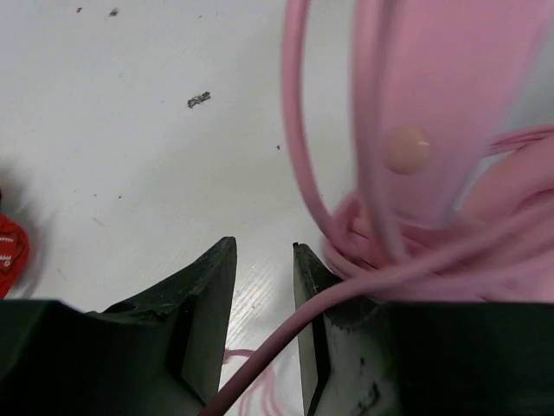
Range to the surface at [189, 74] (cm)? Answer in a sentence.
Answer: It's roughly 39.7 centimetres from the lens.
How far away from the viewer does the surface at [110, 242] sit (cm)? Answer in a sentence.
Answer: It's roughly 35.9 centimetres from the lens.
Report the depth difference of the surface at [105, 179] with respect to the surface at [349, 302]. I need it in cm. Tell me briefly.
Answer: 29.1 centimetres farther.
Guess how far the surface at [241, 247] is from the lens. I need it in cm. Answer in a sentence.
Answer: Its depth is about 35.2 centimetres.
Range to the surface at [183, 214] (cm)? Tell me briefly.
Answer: 36.2 centimetres from the camera.
